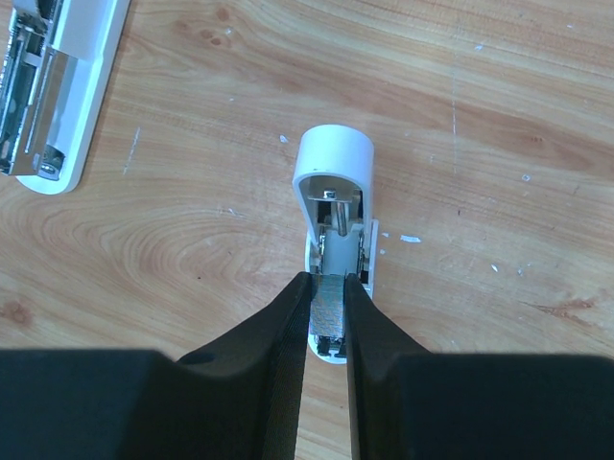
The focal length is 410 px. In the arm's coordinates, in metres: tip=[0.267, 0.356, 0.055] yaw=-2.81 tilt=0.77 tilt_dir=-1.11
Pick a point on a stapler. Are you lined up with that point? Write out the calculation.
Stapler: at (63, 31)
Going straight down, the gripper lands at: (327, 281)
Offset right in the image ≈ -0.102 m
Offset up in the image ≈ 0.094 m
Image right, in the arm's axes = (cos(yaw), sin(yaw)) = (cos(-2.81), sin(-2.81)) = (-0.946, -0.326)
Image up, in the arm's axes = (-sin(yaw), cos(yaw)) = (0.326, -0.946)
Move = offset right * image right + offset up * image up = -0.102 * (-0.946, -0.326) + 0.094 * (0.326, -0.946) = (0.127, -0.056) m
New position = tip + move = (0.267, 0.356) + (0.127, -0.056) = (0.394, 0.300) m
Distance to move = sqrt(0.127^2 + (-0.056)^2) = 0.139 m
Lined up (within 0.02 m)? 0.139 >= 0.02, so no
